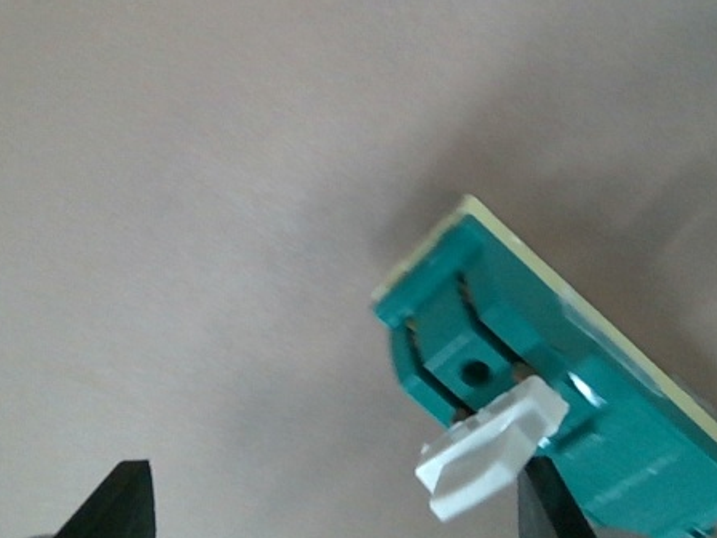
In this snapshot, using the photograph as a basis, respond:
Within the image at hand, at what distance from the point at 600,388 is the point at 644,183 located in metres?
0.062

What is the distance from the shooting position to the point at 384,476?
0.249m

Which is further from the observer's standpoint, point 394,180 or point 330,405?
point 330,405

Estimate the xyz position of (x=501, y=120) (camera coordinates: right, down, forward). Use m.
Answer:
(0.044, -0.045, 0.186)

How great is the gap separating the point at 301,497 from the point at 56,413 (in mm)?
119

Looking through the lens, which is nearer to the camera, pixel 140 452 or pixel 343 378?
pixel 343 378

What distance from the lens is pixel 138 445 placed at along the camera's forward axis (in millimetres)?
280

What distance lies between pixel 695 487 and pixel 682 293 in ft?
0.188

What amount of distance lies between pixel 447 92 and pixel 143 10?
0.105 m

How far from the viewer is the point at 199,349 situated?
250mm

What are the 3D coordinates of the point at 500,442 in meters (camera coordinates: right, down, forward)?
(0.034, 0.042, 0.150)

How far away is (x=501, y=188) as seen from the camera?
0.193 metres

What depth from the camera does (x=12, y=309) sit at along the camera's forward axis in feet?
0.886

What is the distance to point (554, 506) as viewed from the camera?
124 mm

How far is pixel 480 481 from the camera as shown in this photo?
146 millimetres

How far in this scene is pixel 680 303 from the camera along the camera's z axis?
192 millimetres

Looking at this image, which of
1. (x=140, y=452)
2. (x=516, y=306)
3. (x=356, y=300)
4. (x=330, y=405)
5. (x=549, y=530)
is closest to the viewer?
(x=549, y=530)

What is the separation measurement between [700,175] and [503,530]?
153mm

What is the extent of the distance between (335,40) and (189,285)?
0.108 metres

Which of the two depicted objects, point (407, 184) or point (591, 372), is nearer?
point (591, 372)

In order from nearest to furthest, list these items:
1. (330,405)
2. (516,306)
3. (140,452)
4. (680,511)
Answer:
(516,306) → (680,511) → (330,405) → (140,452)

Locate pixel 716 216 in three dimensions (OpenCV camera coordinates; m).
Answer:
(0.107, -0.015, 0.180)

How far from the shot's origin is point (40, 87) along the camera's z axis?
0.739 ft
